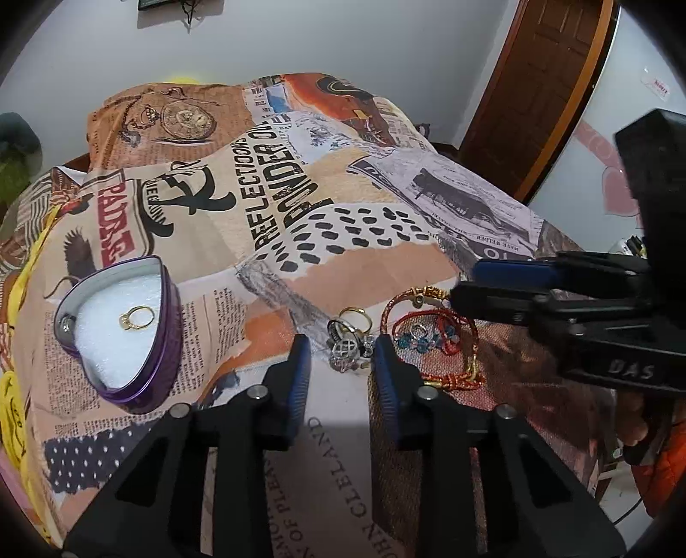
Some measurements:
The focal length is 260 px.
Point (361, 170) has a depth from the camera of 9.2 inches.
From where the picture was taken, the printed blanket located at (344, 274) is about 6.2 inches away.
Point (436, 128) appears at a camera distance of 71.1 inches.
Ranking point (346, 268) and point (313, 107) by depth, the farther comes out as point (313, 107).
Seen from the camera, point (454, 156) lies at a depth of 78.6 inches.
The actual distance between point (454, 156) and the printed blanket located at (344, 274) is close to 91.8 inches.
The distance from the camera to point (353, 340) comes out to 5.2 inches.
The scene depth at point (201, 203) is 8.4 inches.
